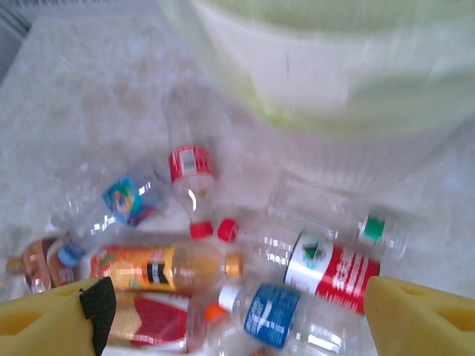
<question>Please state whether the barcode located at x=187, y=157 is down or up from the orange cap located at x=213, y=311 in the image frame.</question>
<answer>Up</answer>
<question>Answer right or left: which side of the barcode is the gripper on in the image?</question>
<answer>Right</answer>
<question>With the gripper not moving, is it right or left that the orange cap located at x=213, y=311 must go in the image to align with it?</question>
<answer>Right</answer>
